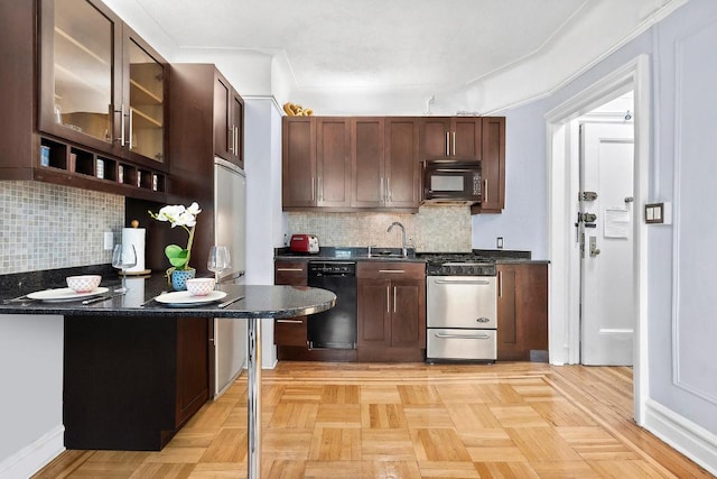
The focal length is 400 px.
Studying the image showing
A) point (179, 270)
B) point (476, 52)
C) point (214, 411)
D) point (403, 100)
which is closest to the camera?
point (179, 270)

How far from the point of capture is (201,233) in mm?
2693

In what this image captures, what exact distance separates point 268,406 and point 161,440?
0.68 meters

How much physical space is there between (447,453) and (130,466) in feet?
5.10

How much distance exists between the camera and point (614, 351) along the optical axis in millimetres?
3379

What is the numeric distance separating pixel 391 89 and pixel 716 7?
274 centimetres

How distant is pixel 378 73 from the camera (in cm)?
387

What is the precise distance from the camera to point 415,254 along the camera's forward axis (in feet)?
13.5

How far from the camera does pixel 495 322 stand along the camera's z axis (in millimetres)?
3471

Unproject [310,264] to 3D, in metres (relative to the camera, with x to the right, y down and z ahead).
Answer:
(-0.42, 0.22, 3.50)

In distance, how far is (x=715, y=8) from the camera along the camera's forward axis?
188 centimetres

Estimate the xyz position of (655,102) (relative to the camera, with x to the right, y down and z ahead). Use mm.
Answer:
(1691, -777, 2254)

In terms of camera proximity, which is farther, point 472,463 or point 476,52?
point 476,52

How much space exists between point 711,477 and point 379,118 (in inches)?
131

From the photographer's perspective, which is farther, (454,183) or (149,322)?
(454,183)

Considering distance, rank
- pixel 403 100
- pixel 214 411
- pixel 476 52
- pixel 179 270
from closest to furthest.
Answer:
pixel 179 270
pixel 214 411
pixel 476 52
pixel 403 100

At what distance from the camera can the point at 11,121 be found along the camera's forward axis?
4.87 ft

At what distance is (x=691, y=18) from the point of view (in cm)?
201

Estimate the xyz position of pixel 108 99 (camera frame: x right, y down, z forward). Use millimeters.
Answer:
(-1228, -687, 1944)

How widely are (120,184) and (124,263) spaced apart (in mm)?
519

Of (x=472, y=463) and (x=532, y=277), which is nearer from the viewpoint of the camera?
(x=472, y=463)

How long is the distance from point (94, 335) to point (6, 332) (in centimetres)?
36

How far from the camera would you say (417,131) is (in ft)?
12.6
